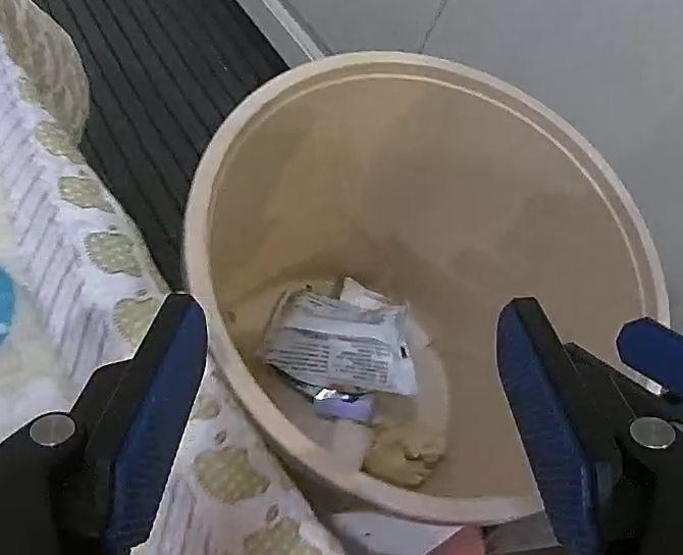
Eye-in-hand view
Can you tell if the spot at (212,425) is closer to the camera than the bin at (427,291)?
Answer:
Yes
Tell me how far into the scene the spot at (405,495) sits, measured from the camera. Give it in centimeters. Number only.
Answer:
24.2
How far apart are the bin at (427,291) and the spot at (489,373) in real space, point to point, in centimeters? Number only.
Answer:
8.9
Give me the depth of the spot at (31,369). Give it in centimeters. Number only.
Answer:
16.5
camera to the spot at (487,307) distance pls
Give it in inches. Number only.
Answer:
19.6
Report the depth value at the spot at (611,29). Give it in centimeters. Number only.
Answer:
44.5
